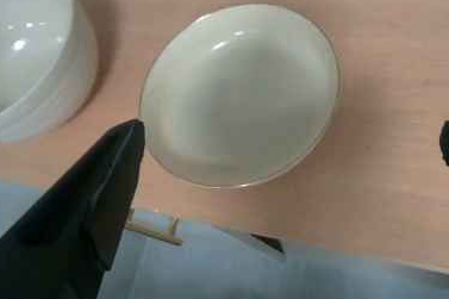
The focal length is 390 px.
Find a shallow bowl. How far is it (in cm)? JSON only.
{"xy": [242, 93], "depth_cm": 27.3}
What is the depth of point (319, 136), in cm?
22.9
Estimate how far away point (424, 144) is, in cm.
23.1
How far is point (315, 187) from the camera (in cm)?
23.4
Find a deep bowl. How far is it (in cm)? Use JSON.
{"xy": [0, 51], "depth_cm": 32.5}
